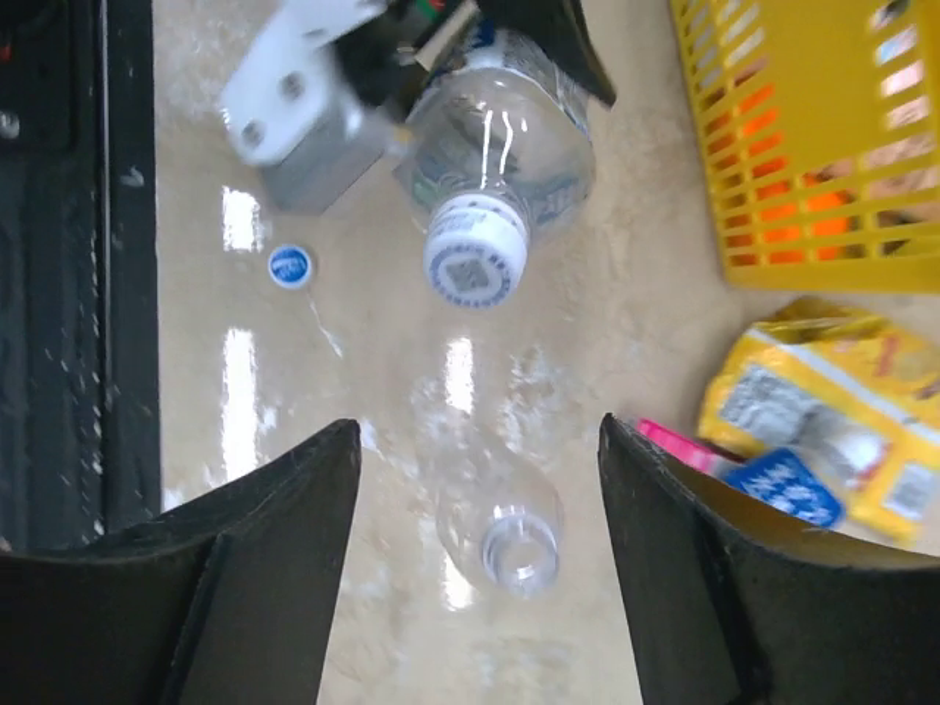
In the pointing direction, the distance still to close between the jaws and the yellow snack packet is 193 mm.
Looking down the gripper's axis, the fingertips are behind the bottle at (494, 172) by 78 mm.
To line the gripper up with the yellow snack packet, it needs to move 250 mm right.
Laterally, the bottle at (494, 172) lies away from the gripper tips by 5 mm right.
